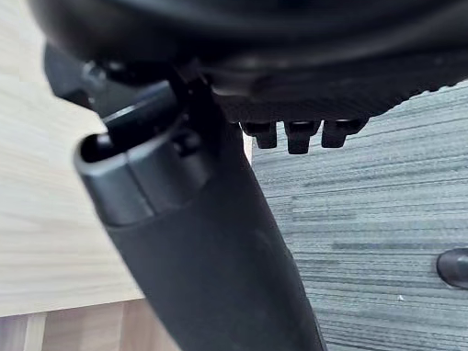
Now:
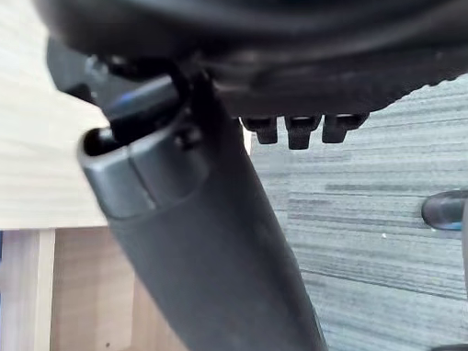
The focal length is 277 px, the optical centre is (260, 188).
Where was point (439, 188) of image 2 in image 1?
[449, 246]
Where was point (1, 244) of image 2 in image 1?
out of view
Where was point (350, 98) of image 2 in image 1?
on the gripper
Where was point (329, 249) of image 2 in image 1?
[343, 315]
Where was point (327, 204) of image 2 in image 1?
[336, 264]
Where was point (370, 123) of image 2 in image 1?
[371, 182]
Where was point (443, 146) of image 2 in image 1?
[448, 204]
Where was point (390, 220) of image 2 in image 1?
[405, 280]
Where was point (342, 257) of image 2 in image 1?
[358, 324]
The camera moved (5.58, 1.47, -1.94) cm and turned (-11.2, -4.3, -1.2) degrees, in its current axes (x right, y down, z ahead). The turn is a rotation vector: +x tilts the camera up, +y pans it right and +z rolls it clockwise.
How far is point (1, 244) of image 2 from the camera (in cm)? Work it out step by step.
In image 1: out of view, so can't triangulate
Estimated depth ≈ 39.6 cm
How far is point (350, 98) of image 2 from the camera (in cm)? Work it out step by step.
In image 1: it moves with the camera, so can't triangulate
Estimated depth ≈ 6.2 cm
